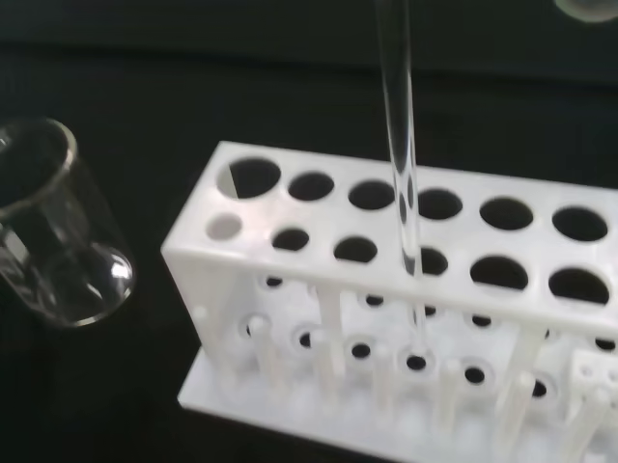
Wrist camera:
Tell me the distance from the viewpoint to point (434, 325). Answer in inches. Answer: About 12.2in from the camera.
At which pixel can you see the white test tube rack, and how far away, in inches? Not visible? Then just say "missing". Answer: (319, 279), 9.3in
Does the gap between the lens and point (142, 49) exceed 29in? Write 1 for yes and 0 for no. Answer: 0
